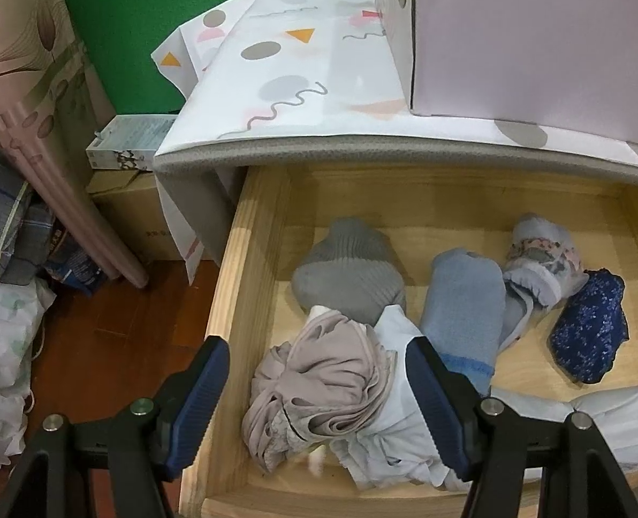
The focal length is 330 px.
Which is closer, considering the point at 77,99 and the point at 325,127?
the point at 325,127

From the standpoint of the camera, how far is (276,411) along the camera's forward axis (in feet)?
0.562

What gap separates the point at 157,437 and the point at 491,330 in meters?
0.197

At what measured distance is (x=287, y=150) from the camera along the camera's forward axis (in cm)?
15.5

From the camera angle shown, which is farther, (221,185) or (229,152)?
(221,185)

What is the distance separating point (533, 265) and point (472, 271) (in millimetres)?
61

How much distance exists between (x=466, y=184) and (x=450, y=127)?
6.91 inches

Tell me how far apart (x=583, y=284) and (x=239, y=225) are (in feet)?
0.896

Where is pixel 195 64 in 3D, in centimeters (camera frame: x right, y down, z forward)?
(-15.6, -24.6, 34.4)

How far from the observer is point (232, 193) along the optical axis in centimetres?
23.6

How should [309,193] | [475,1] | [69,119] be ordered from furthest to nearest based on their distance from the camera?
[69,119]
[309,193]
[475,1]

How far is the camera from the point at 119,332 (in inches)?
24.29

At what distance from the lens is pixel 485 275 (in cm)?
20.4

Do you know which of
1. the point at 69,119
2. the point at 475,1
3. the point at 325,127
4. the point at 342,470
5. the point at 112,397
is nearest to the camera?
the point at 475,1

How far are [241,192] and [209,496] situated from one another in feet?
0.660

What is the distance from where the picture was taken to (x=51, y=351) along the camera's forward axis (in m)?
0.607

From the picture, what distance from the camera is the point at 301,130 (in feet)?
0.509

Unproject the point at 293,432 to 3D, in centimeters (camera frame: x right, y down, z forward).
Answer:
(-1.4, 9.8, 16.7)

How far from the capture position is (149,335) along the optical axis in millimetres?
607

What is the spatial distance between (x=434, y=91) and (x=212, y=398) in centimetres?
16.1

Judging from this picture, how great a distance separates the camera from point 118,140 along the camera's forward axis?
51.0 cm

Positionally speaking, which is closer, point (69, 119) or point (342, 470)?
point (342, 470)

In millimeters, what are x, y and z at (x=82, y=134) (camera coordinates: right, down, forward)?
(-437, -228, 461)
